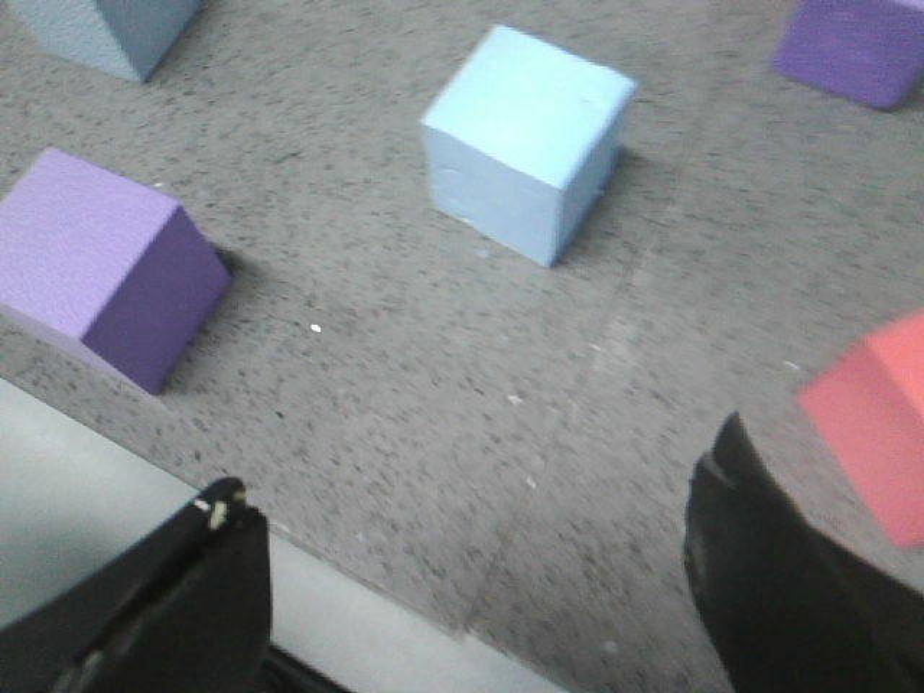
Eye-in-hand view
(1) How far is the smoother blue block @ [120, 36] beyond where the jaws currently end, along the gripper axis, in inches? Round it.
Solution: 10 inches
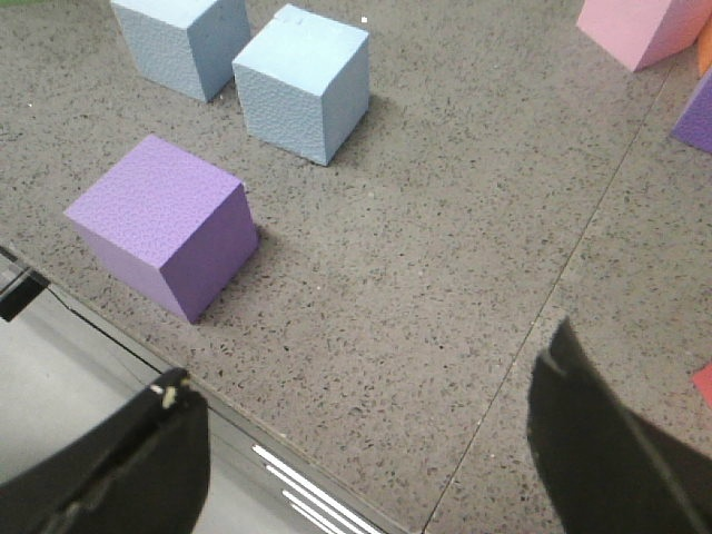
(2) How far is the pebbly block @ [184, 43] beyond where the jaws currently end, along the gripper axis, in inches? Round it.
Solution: 10 inches
